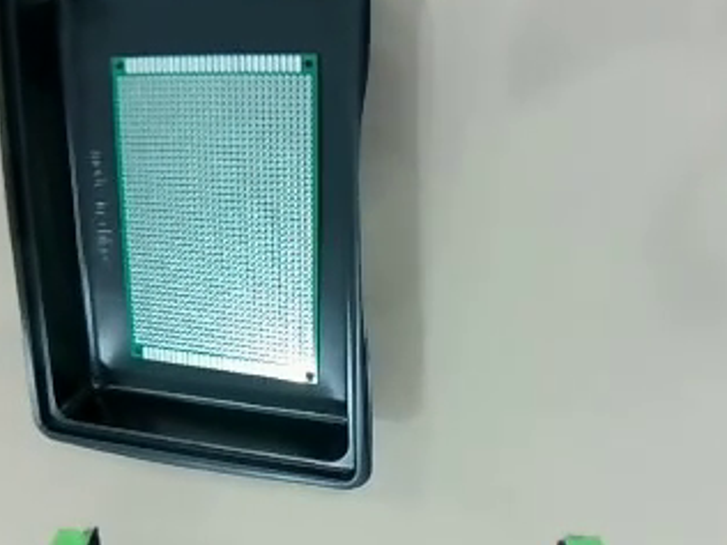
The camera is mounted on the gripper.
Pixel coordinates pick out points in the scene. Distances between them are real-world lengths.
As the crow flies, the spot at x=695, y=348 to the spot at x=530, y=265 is 6 cm.
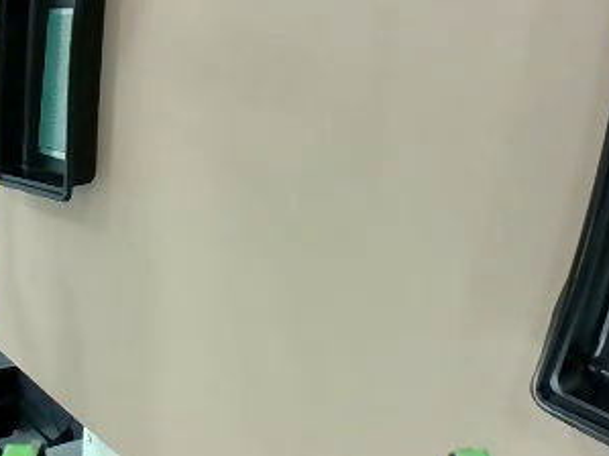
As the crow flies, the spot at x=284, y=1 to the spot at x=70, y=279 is 30 cm.
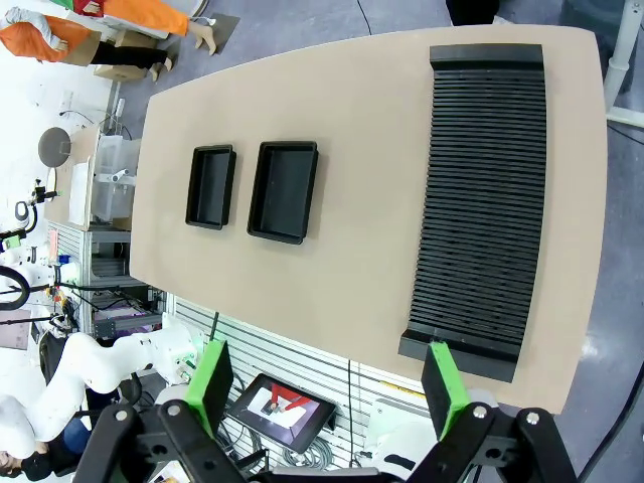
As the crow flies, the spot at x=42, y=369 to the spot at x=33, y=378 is 107 cm.
